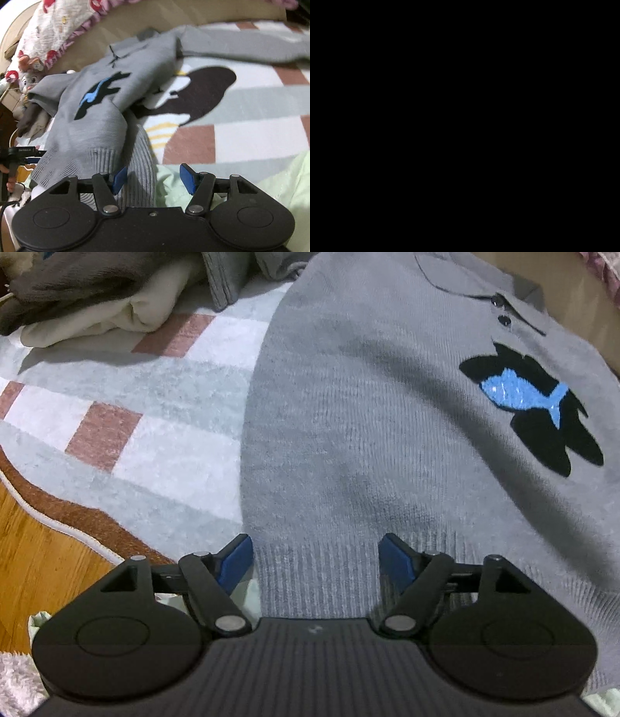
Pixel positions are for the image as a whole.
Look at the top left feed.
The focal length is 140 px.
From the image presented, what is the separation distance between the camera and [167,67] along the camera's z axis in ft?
0.839

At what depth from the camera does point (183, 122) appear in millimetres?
191

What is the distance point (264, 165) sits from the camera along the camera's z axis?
0.372ft

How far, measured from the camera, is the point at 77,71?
722 millimetres

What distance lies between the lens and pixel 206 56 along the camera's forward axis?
255 millimetres

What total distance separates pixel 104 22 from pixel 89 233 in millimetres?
677

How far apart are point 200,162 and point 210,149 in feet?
0.062

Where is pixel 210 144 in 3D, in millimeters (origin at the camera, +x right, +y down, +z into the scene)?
(66, 12, 155)

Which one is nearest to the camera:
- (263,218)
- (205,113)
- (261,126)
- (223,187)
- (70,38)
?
(263,218)

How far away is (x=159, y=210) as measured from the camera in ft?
0.186

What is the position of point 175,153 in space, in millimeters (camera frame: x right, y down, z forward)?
(26, 23, 169)

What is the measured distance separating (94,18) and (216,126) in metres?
0.633

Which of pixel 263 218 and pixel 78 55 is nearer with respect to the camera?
pixel 263 218

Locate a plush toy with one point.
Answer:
(27, 78)

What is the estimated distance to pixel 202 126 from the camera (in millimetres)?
173

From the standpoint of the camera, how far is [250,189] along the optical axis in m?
0.066

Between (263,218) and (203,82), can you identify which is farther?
(203,82)

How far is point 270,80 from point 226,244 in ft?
0.765
